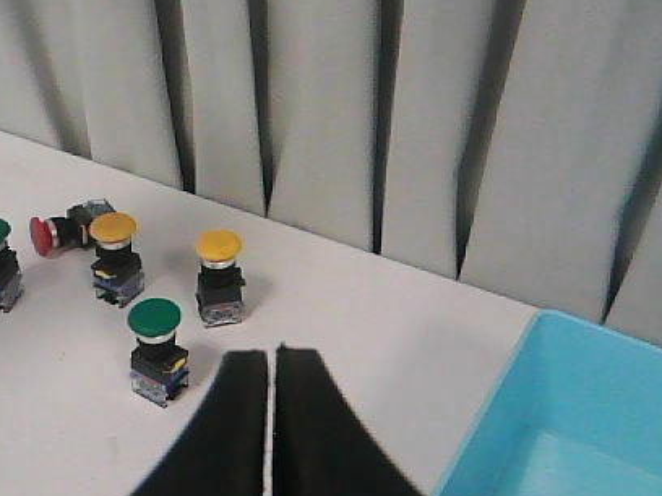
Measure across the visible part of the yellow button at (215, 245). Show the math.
True size: about 3.7 cm
Endpoints: (195, 245), (240, 245)
Size in pixels = 240 - 195 = 45 px
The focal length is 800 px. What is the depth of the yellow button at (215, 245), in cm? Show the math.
Distance = focal length * true size / size in pixels = 800 * 3.7 / 45 = 65.8 cm
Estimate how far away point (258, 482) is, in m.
0.08
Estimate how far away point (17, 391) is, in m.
0.62
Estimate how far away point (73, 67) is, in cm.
86.8
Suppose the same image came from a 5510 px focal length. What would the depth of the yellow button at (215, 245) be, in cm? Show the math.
Distance = focal length * true size / size in pixels = 5510 * 3.7 / 45 = 453.0 cm
